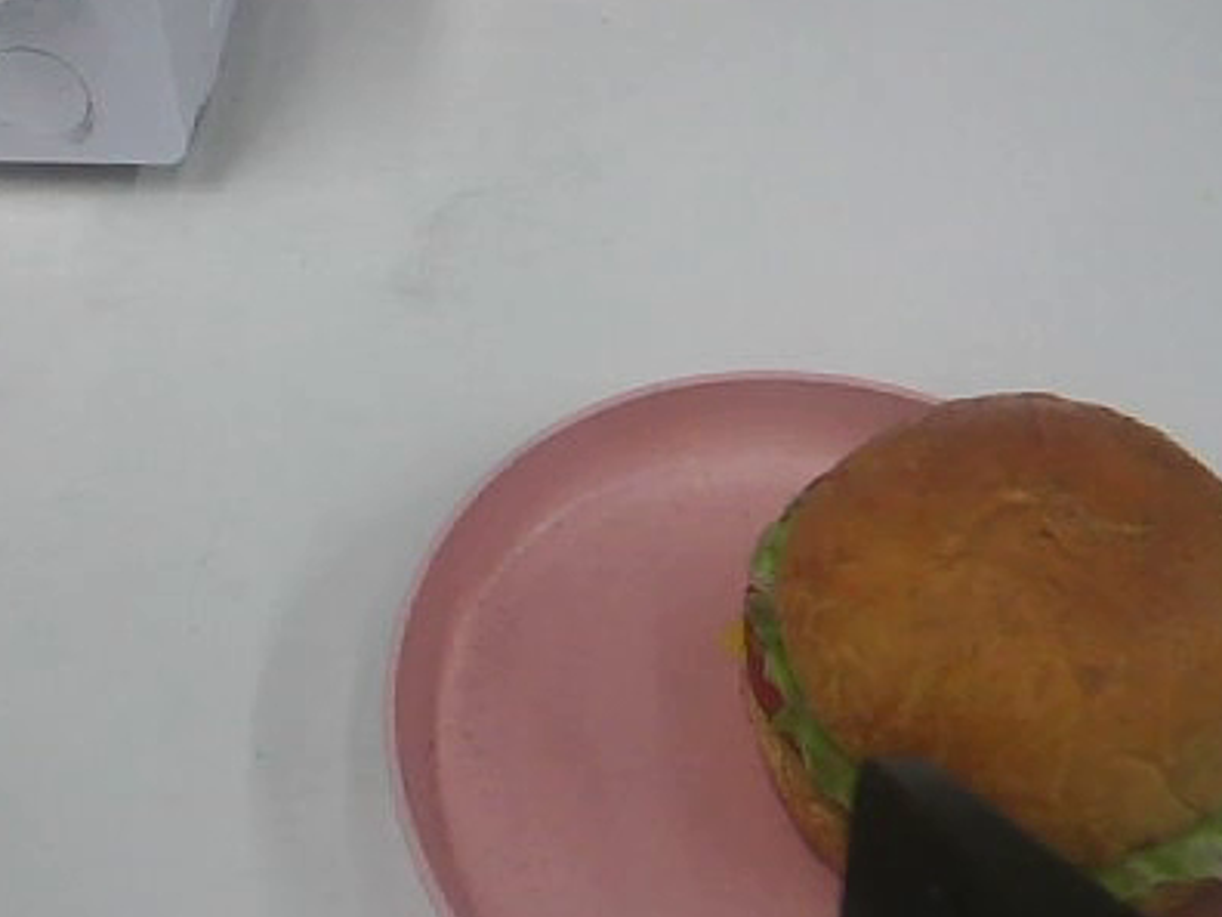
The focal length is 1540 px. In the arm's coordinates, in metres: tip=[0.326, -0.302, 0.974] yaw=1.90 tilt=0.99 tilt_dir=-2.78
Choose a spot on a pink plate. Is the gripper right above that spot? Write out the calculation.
Pink plate: pixel (575, 770)
Where the gripper would land: below the image
Gap right in the image ≈ 0.039 m
Gap up in the image ≈ 0.119 m
Image right, in the arm's axes = (cos(yaw), sin(yaw)) = (cos(1.90), sin(1.90)) = (-0.323, 0.946)
Image up, in the arm's axes = (-sin(yaw), cos(yaw)) = (-0.946, -0.323)
Move = gap right × image right + gap up × image up = 0.039 × (-0.323, 0.946) + 0.119 × (-0.946, -0.323) = (-0.125, -0.002) m
Goal = tip + move = (0.326, -0.302) + (-0.125, -0.002) = (0.201, -0.304) m
Length of the move = √((-0.125)² + (-0.002)²) = 0.125 m
Lined up (within 0.02 m)? 0.125 ≥ 0.02, so no
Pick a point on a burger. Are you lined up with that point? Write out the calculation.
Burger: pixel (1029, 643)
Where the gripper would land: below the image
Gap right in the image ≈ 0.116 m
Gap up in the image ≈ 0.099 m
Image right, in the arm's axes = (cos(yaw), sin(yaw)) = (cos(1.90), sin(1.90)) = (-0.323, 0.946)
Image up, in the arm's axes = (-sin(yaw), cos(yaw)) = (-0.946, -0.323)
Move = gap right × image right + gap up × image up = 0.116 × (-0.323, 0.946) + 0.099 × (-0.946, -0.323) = (-0.131, 0.078) m
Goal = tip + move = (0.326, -0.302) + (-0.131, 0.078) = (0.195, -0.224) m
Length of the move = √((-0.131)² + 0.078²) = 0.152 m
Lined up (within 0.02 m)? 0.152 ≥ 0.02, so no
